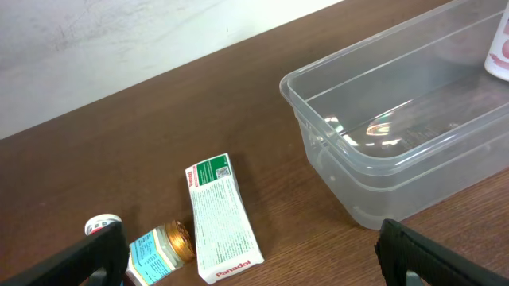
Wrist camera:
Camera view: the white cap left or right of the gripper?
left
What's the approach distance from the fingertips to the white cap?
12.8 cm
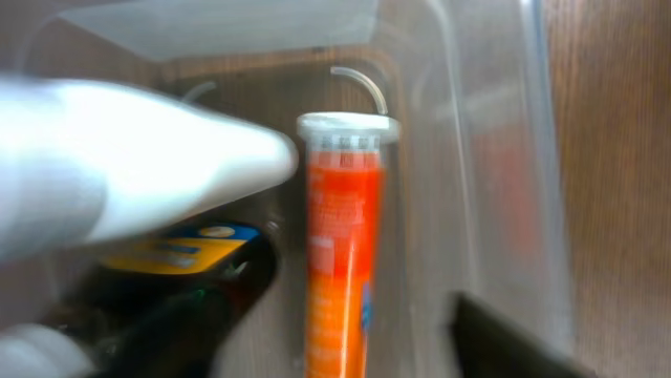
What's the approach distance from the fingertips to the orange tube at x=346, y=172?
4.2 cm
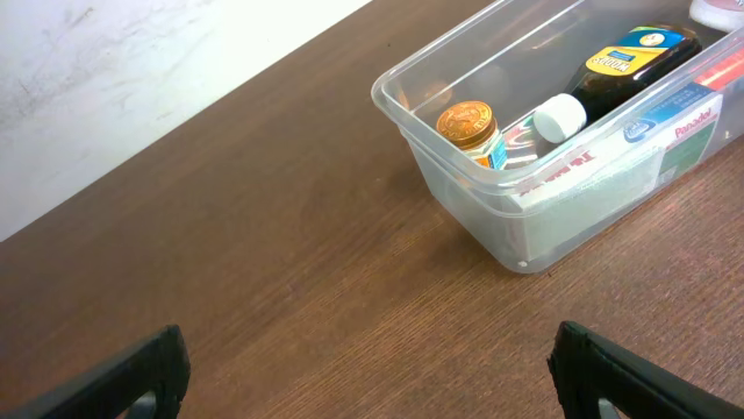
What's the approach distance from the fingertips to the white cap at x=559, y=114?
19.2 cm
